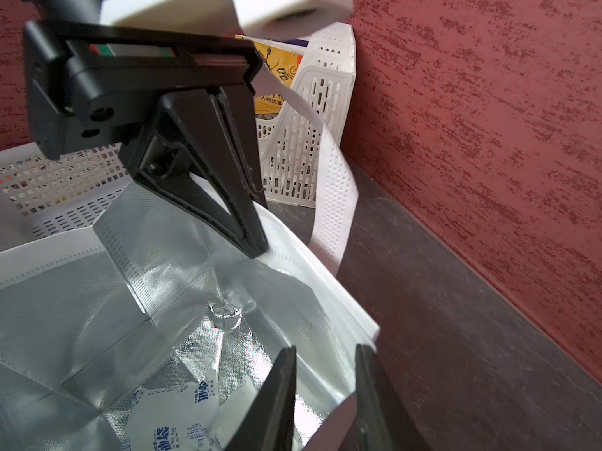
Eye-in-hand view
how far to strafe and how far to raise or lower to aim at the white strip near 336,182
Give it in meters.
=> Shift it 0.006 meters right and 0.039 meters up.
